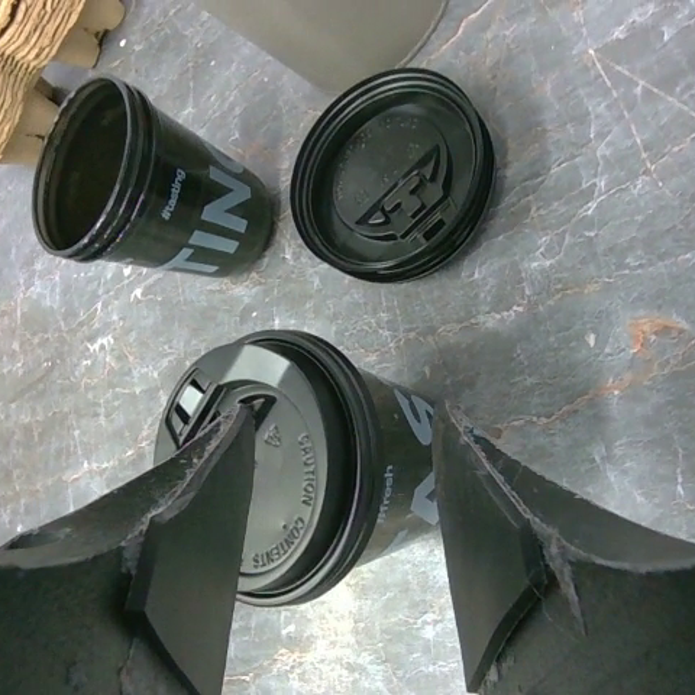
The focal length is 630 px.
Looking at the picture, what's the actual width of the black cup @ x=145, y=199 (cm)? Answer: 7.2 centimeters.
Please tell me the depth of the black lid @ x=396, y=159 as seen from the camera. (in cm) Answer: 28.0 centimeters.
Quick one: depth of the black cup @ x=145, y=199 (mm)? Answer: 280 millimeters.
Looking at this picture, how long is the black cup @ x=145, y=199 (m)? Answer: 0.117 meters.
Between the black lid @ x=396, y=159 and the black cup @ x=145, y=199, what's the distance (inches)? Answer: 4.5 inches.
